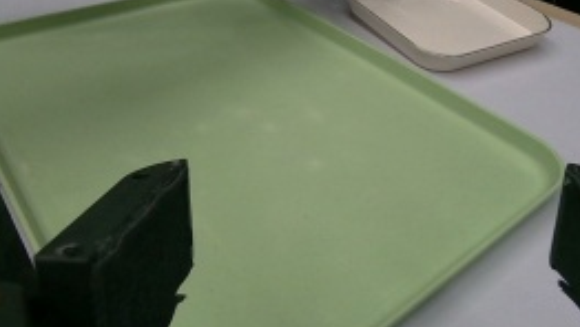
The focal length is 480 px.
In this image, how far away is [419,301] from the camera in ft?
0.683

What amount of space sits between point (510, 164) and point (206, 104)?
20.1 cm

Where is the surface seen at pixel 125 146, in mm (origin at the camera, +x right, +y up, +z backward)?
(-99, 10, -297)

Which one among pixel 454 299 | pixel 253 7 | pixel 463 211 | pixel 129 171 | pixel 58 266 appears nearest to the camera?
pixel 58 266

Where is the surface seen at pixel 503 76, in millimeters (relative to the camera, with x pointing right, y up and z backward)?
(173, 71, -377)

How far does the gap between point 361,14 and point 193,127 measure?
207 mm

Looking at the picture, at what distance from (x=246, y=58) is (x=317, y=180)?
150 mm

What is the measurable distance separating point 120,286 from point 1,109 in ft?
1.010

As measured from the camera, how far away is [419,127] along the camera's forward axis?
31.6cm

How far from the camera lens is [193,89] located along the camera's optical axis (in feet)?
1.137

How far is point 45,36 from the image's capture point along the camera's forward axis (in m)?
0.403

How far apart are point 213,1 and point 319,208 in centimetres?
29.2

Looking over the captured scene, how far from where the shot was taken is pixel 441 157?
0.293 metres

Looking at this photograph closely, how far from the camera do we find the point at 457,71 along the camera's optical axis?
381mm

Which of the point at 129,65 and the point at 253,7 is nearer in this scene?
the point at 129,65

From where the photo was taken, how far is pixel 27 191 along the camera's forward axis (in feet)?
0.882

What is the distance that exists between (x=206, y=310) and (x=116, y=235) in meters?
0.154

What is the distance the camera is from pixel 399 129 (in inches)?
12.37

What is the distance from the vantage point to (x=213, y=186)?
27.3 centimetres

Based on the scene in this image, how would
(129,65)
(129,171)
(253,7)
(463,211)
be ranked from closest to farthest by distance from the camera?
(463,211)
(129,171)
(129,65)
(253,7)

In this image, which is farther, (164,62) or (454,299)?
(164,62)

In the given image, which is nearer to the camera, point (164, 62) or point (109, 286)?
point (109, 286)

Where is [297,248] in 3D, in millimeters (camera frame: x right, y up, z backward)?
(4, -42, -239)
